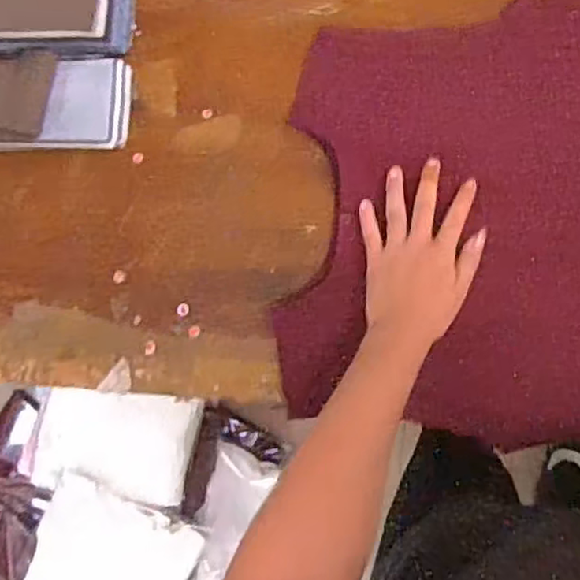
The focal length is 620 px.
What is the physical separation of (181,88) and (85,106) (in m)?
0.087

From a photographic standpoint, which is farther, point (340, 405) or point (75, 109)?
point (75, 109)

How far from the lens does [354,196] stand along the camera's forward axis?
0.597 metres

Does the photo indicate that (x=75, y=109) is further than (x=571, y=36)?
Yes

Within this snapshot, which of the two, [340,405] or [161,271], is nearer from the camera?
[340,405]

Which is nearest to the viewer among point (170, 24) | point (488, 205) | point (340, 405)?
point (340, 405)

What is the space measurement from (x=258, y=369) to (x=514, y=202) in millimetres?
288

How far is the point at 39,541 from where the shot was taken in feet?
4.529

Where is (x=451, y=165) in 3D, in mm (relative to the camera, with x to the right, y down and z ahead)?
(153, -117, 568)

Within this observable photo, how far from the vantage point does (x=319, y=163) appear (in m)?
0.605

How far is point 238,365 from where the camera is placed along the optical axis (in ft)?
2.095

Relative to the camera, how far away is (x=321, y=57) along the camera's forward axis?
59.7cm

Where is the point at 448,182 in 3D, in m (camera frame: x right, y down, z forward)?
(0.150, -0.101, 0.569)

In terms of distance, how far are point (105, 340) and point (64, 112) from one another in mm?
220

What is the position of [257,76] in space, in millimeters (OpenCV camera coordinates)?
(-32, -213, 612)

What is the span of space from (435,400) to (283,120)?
30.1cm

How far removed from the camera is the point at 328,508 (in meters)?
0.444

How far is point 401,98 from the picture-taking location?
1.906 ft

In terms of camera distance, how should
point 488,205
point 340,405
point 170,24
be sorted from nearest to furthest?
point 340,405, point 488,205, point 170,24

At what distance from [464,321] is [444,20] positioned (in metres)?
0.297

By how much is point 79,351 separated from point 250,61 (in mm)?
320

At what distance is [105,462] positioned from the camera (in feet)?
4.194

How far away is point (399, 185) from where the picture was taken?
582mm
